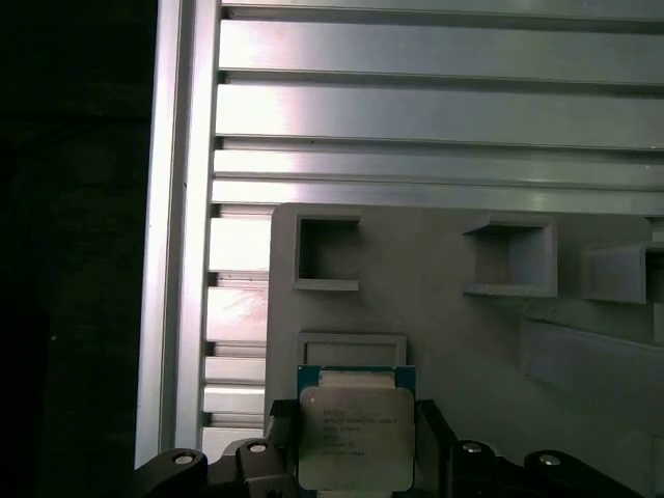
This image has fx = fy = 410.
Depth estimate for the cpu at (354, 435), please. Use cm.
Around 14.8 centimeters
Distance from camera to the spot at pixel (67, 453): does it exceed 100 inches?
No
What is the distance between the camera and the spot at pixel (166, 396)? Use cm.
Around 23.4 centimeters
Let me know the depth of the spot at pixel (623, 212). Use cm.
Around 24.0 centimeters
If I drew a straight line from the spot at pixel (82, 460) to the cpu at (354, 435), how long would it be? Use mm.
Around 1188 millimeters
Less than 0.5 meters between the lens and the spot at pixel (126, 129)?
No
